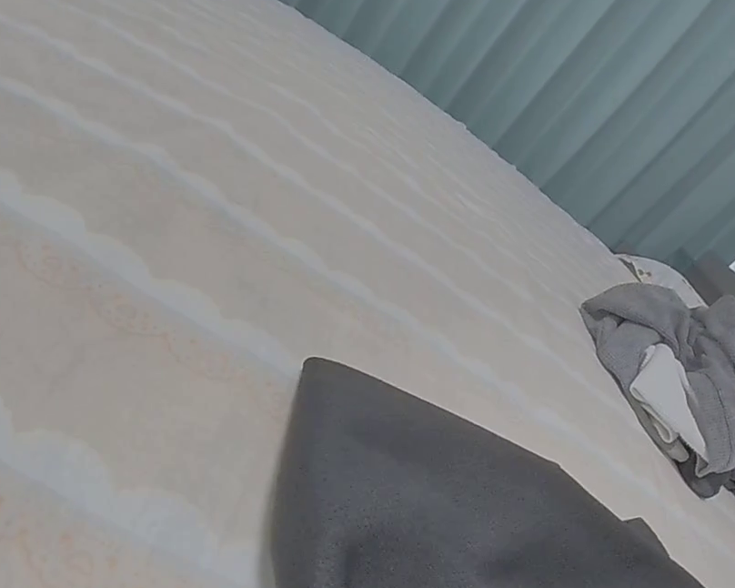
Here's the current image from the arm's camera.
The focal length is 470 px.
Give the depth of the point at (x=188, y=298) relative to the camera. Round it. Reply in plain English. Looks like 16 centimetres.
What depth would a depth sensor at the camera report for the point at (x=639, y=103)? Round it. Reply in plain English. Its depth is about 139 centimetres.
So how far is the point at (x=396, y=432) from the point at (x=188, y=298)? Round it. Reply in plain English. Around 8 centimetres.
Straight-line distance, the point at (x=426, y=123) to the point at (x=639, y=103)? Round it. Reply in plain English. approx 100 centimetres
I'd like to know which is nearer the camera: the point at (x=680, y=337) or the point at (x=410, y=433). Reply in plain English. The point at (x=410, y=433) is closest.
